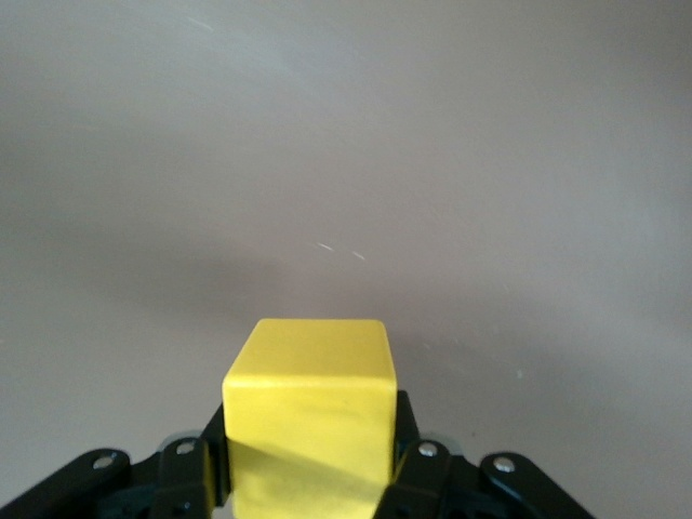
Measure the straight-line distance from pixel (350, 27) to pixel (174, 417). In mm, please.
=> The distance from pixel (350, 27) to pixel (174, 417) is 288 mm.
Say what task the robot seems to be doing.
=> Gripping or moving a block
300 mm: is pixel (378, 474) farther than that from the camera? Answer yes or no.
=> no
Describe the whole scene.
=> A bright yellow block sits between the black fingers of a gripper at the bottom of the view. Behind it is a plain, smooth grey surface with soft shadows and a few small pale marks. Nothing else is visible on the surface.
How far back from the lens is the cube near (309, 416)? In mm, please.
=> The photo places the cube near (309, 416) at a depth of 118 mm.
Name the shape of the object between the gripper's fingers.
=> Cube-like, with rounded edges
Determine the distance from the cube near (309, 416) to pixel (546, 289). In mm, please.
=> The distance separating the cube near (309, 416) and pixel (546, 289) is roughly 205 mm.
